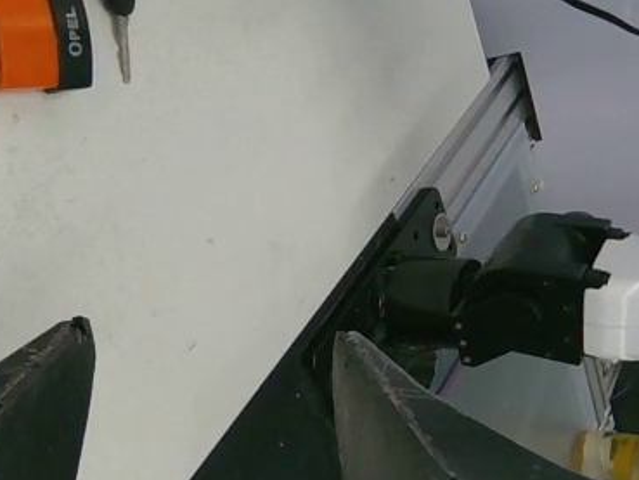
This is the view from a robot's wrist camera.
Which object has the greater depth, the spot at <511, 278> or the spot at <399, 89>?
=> the spot at <399, 89>
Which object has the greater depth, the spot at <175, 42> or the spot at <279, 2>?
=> the spot at <279, 2>
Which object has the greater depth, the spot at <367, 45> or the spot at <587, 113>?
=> the spot at <587, 113>
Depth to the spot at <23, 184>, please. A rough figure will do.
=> approximately 31 cm
